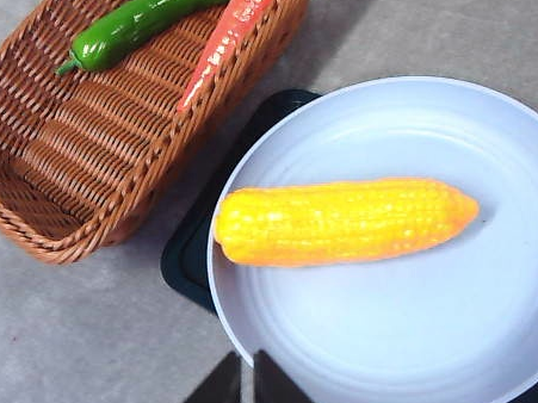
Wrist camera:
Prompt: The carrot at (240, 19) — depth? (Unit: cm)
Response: Roughly 35cm.

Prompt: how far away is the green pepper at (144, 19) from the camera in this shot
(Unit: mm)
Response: Somewhere near 405mm.

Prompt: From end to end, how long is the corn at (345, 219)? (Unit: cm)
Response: I make the corn at (345, 219) about 14cm.

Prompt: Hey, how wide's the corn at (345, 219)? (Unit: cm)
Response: Looks like 4cm.

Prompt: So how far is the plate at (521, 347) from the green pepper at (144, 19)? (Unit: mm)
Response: Around 334mm.

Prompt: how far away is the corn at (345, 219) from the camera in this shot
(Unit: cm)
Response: Estimated at 27cm.

